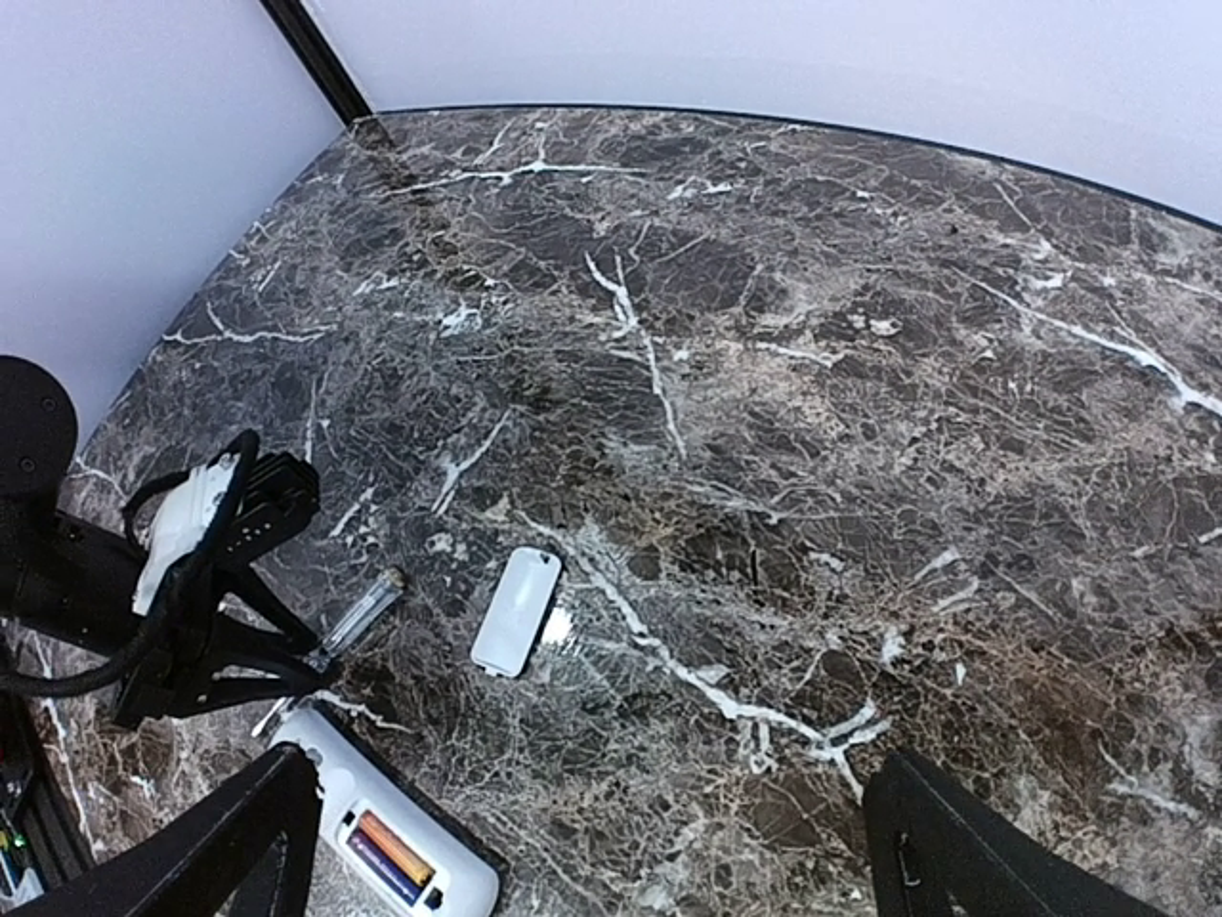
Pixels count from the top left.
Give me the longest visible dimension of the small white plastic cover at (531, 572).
Approx. 63 mm
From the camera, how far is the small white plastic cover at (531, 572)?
Approx. 304 mm
